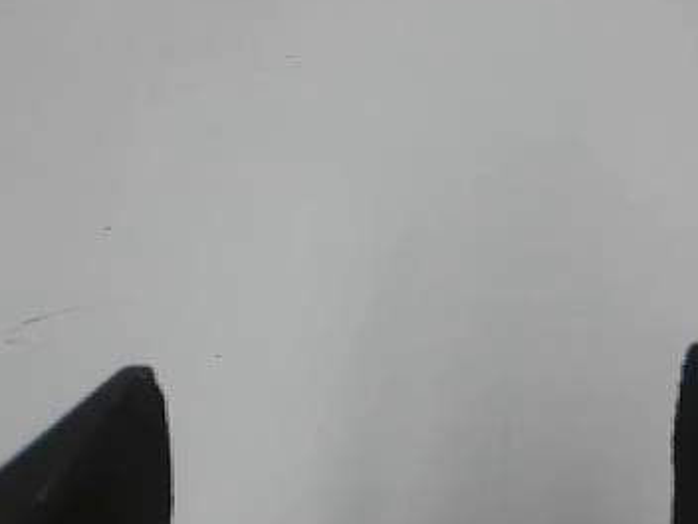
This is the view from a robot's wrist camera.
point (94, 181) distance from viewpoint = 412 mm
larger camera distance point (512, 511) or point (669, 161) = point (669, 161)
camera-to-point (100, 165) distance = 416 mm
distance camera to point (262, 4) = 475 mm
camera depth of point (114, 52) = 454 mm
